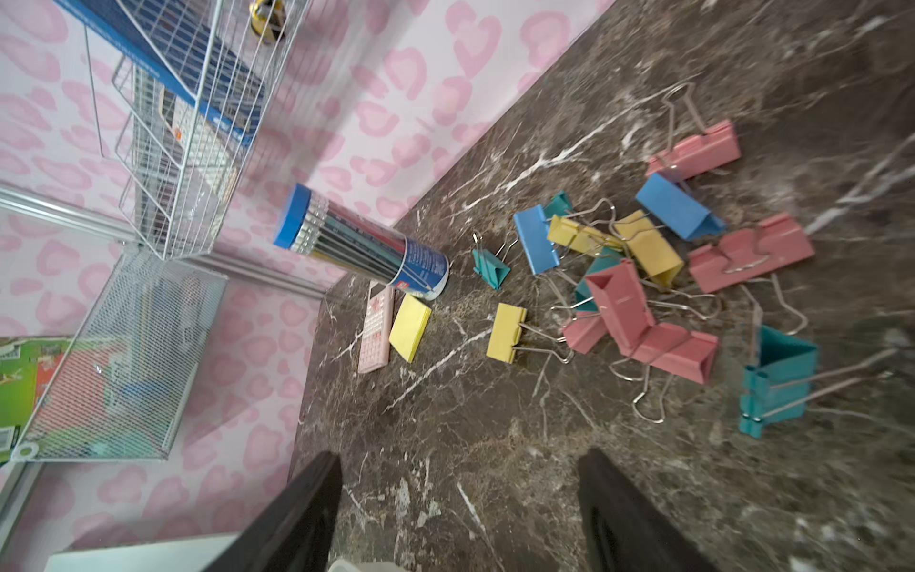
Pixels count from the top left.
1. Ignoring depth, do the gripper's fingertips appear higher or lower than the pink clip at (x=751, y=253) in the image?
The gripper's fingertips are lower in the image.
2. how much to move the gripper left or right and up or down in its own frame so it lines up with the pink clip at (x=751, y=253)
Go 16.5 cm right and 2.4 cm up.
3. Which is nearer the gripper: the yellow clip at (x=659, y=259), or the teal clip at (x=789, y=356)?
I'd say the teal clip.
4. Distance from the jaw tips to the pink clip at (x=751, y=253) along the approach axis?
10.6 cm more.
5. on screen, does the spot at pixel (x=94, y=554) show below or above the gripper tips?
In the picture, the spot at pixel (x=94, y=554) is below the gripper tips.
